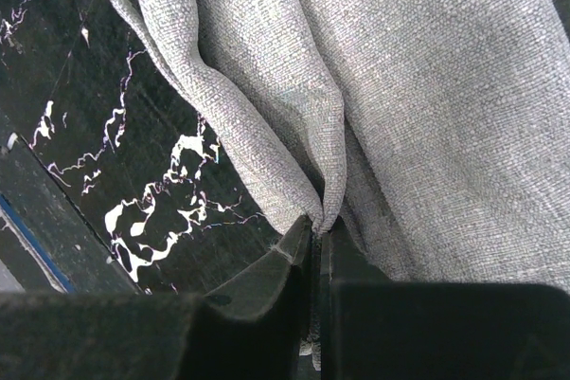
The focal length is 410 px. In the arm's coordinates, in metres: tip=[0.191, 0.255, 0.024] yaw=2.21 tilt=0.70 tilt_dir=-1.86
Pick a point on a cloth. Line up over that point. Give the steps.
Cloth: at (369, 62)
Spot straight below the gripper: (332, 212)
Gap right in the image ≈ 0.019 m
Gap up in the image ≈ 0.057 m
Image right, in the arm's axes = (cos(yaw), sin(yaw)) = (cos(2.21), sin(2.21)) = (-0.597, 0.803)
Image up, in the arm's axes = (-sin(yaw), cos(yaw)) = (-0.803, -0.597)
Move = gap right × image right + gap up × image up = 0.019 × (-0.597, 0.803) + 0.057 × (-0.803, -0.597) = (-0.057, -0.019) m
Target = tip + move = (0.191, 0.255) + (-0.057, -0.019) = (0.134, 0.236) m
Distance to move = √((-0.057)² + (-0.019)²) = 0.060 m
Lined up already (within 0.02 m)? 0.060 ≥ 0.02, so no
